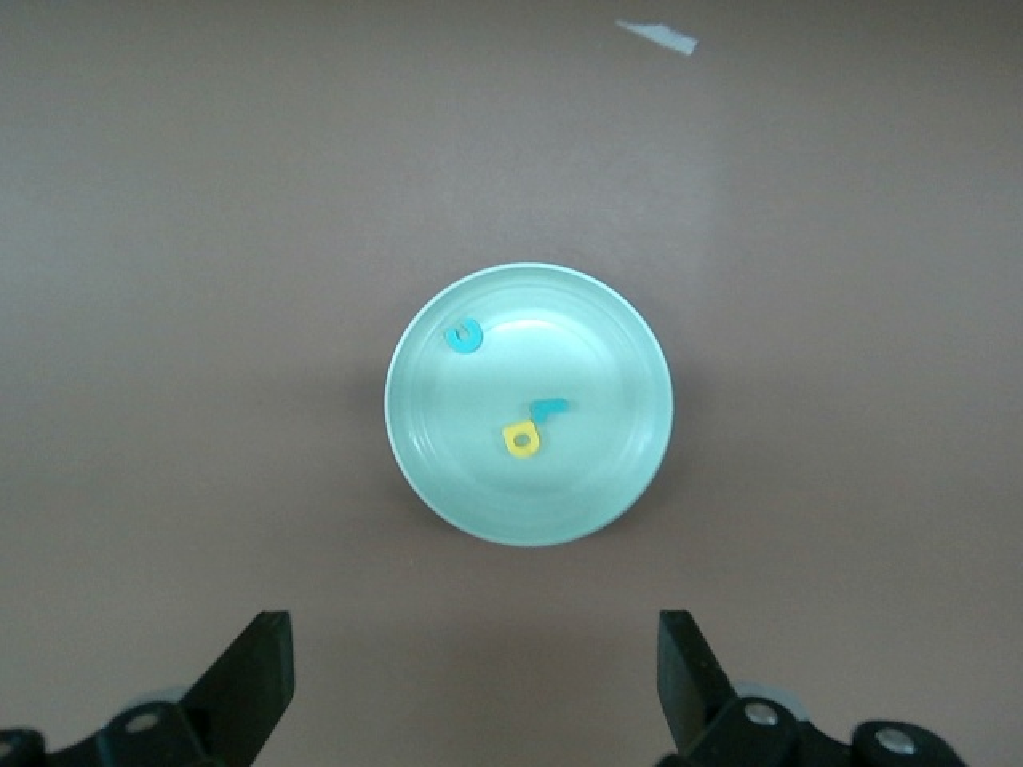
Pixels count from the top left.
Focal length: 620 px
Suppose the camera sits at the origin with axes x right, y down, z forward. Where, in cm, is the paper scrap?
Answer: (9.5, -23.9, 41.0)
